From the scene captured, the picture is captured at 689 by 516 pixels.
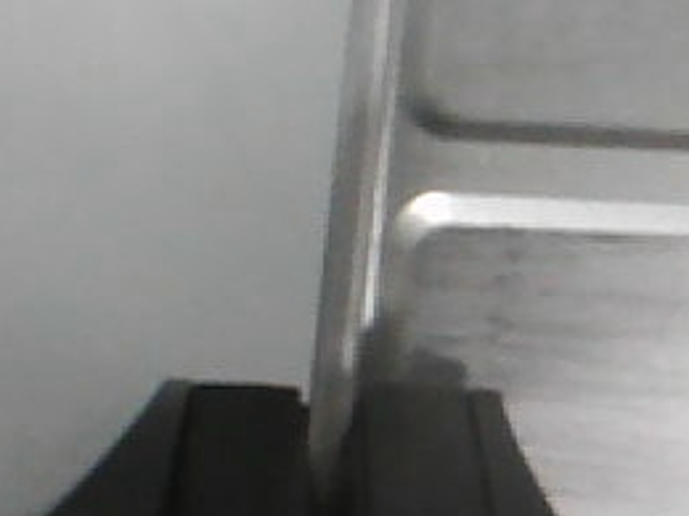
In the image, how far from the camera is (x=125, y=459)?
0.104 m

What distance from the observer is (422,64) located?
151 mm

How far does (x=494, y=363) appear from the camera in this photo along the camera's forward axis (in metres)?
0.161

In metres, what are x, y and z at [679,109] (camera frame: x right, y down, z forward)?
(0.040, -0.018, 0.157)

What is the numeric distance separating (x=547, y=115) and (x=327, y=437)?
0.188ft

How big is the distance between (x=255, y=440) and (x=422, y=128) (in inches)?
2.26

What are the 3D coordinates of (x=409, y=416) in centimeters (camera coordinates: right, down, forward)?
(0.6, 1.4, 11.3)

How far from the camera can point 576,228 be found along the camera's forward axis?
0.156m

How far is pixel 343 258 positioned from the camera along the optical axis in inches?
5.14

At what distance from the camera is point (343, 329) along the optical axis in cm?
12.7

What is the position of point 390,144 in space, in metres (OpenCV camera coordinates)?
(0.005, -0.013, 0.146)

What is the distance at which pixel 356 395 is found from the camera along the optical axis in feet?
0.390

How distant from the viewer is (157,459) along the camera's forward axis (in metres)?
0.104

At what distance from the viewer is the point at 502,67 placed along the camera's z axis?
0.502 ft
